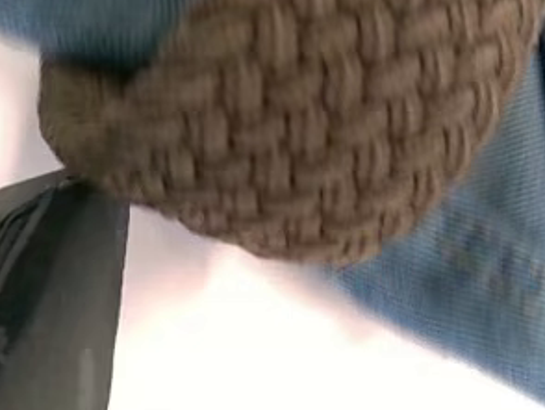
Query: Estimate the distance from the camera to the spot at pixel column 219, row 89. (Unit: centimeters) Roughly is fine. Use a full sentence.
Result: Seen from the camera, the spot at pixel column 219, row 89 lies at a depth of 7 centimetres.
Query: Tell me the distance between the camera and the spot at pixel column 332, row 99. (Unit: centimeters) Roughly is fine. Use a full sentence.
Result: The spot at pixel column 332, row 99 appears at a camera distance of 7 centimetres.
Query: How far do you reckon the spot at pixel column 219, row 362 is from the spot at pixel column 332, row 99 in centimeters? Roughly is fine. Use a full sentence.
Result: A string stretched from the spot at pixel column 219, row 362 to the spot at pixel column 332, row 99 would measure 8 centimetres.
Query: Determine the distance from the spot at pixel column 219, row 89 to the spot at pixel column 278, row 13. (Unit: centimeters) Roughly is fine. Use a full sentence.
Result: The straight-line distance between the spot at pixel column 219, row 89 and the spot at pixel column 278, row 13 is 1 centimetre.
